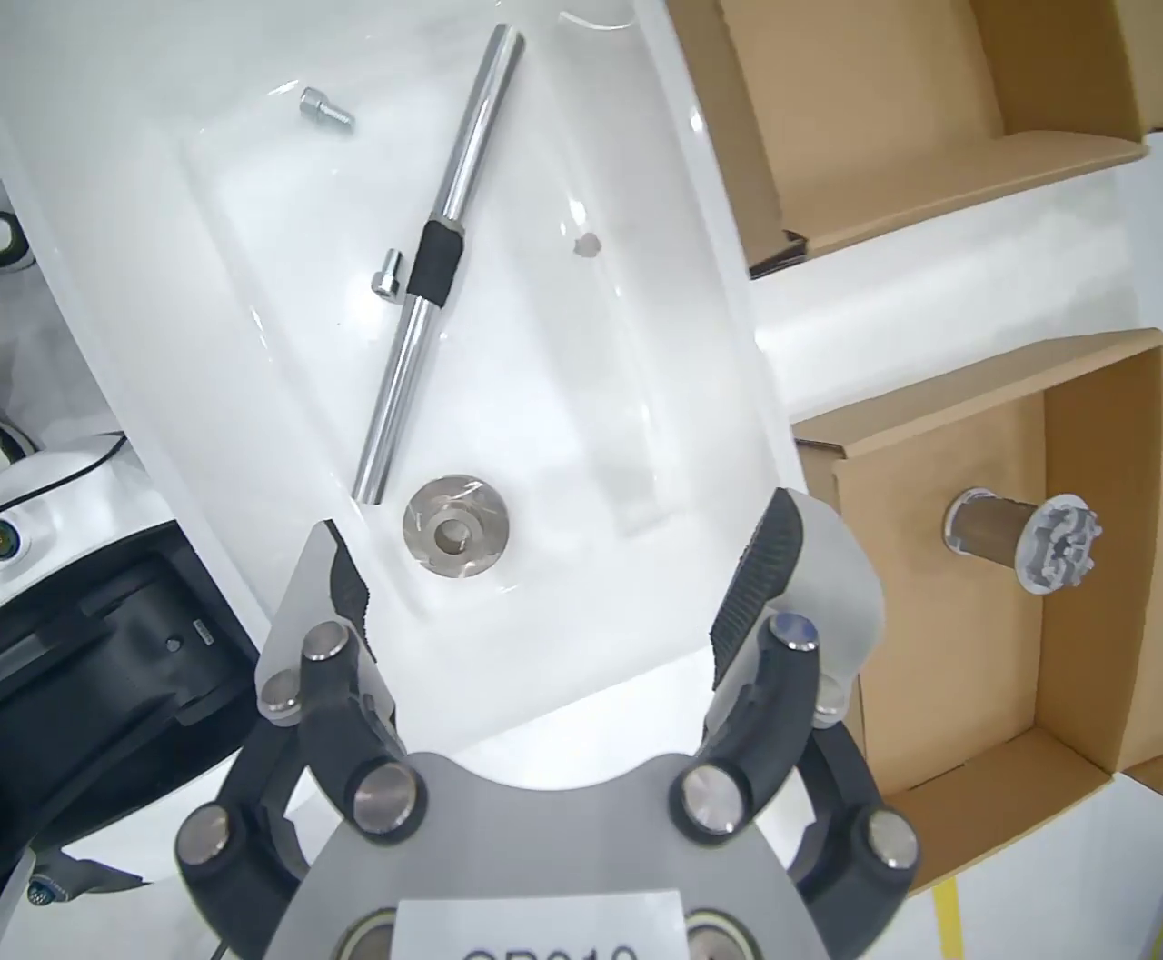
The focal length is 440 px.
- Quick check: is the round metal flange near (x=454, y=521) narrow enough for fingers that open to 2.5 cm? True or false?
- False.
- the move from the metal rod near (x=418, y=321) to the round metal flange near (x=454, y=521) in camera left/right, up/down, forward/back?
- 1.2 cm right / 9.9 cm down / 2.2 cm forward.
